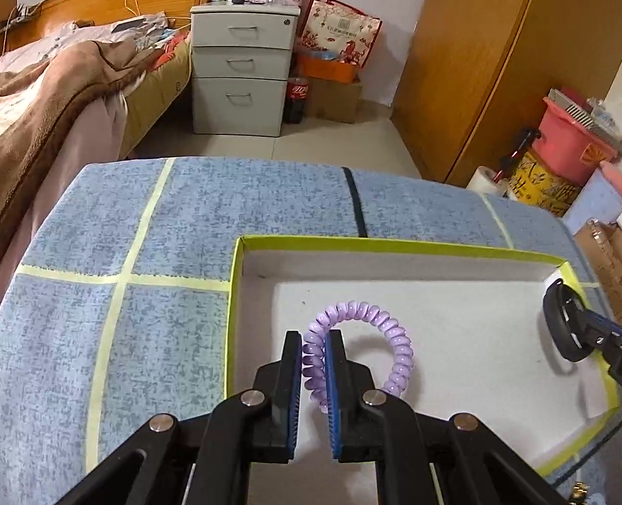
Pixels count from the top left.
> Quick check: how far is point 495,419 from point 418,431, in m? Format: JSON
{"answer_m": 0.126}
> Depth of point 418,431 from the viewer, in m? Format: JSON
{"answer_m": 0.060}
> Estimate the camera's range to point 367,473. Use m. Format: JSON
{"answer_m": 0.111}
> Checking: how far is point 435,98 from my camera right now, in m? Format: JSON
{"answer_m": 1.035}
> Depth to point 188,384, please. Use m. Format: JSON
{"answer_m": 0.126}
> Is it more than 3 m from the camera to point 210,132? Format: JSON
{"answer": false}
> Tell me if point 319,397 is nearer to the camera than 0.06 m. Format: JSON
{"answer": false}
